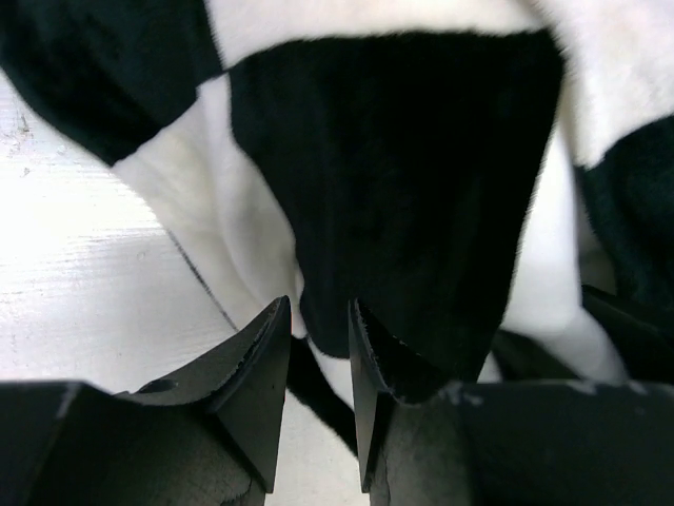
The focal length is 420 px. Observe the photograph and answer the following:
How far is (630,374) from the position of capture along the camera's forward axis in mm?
191

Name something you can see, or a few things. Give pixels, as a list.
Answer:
- pillowcase (400,179)

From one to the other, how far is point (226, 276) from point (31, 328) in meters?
0.11

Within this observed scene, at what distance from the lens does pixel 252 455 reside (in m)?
0.08

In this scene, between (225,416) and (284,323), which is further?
(284,323)

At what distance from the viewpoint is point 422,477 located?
0.04 m

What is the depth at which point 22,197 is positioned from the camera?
0.22 meters

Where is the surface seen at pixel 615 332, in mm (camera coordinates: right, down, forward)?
(126, 34, 186)

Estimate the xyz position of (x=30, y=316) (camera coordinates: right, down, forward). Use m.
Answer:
(-0.165, 0.032, 0.220)

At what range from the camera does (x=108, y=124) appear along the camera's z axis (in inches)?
8.40

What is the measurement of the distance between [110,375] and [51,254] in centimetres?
7.5

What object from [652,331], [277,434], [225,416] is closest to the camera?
[225,416]

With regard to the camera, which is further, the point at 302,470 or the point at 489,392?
the point at 302,470

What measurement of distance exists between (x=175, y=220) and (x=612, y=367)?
239mm

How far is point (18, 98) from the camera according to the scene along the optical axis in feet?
0.72

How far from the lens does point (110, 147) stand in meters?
0.22

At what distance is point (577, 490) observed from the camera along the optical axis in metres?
0.03

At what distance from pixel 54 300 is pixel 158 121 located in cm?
11.3
